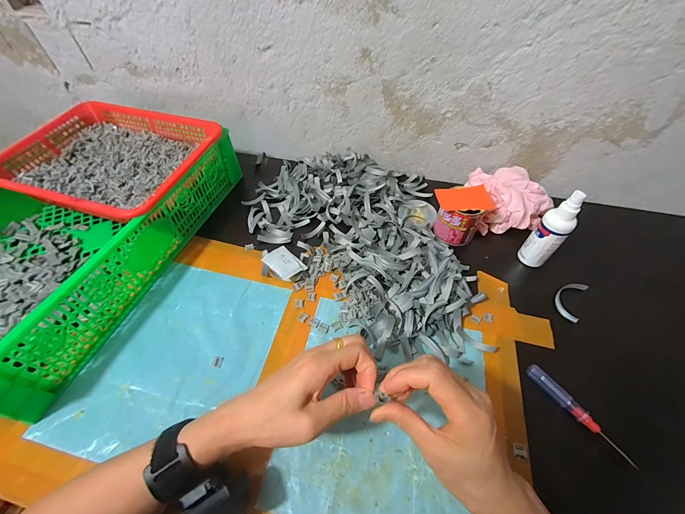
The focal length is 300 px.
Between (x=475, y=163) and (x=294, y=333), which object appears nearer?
(x=294, y=333)

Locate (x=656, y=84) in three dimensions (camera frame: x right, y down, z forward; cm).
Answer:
(43.0, -23.6, 41.2)

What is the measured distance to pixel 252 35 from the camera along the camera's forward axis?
1.580 feet

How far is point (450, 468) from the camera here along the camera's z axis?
227 mm

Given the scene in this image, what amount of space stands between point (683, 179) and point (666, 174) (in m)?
0.03

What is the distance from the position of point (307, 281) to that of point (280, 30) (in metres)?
0.39

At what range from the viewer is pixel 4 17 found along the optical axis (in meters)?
0.56

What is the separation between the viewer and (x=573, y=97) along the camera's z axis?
445 millimetres

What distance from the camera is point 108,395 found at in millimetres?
346

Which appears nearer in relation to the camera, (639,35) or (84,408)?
(84,408)

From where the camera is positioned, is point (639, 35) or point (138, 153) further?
point (138, 153)

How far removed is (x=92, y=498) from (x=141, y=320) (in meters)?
0.21

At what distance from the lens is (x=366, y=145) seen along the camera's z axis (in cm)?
58.1

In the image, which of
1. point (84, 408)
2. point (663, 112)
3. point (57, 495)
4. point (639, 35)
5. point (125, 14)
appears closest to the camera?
point (57, 495)

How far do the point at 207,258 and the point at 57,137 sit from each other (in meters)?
0.35

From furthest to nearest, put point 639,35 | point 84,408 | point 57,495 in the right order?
point 639,35 > point 84,408 > point 57,495

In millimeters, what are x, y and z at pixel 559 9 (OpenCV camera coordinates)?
(272, -311, 377)

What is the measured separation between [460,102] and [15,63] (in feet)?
2.94

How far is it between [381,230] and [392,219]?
26mm

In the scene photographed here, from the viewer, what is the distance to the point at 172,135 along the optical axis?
1.778ft

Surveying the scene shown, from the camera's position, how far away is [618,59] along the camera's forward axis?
1.310 feet

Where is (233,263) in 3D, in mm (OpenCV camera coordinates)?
(-169, 10, 467)

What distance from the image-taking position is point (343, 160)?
55.0 centimetres
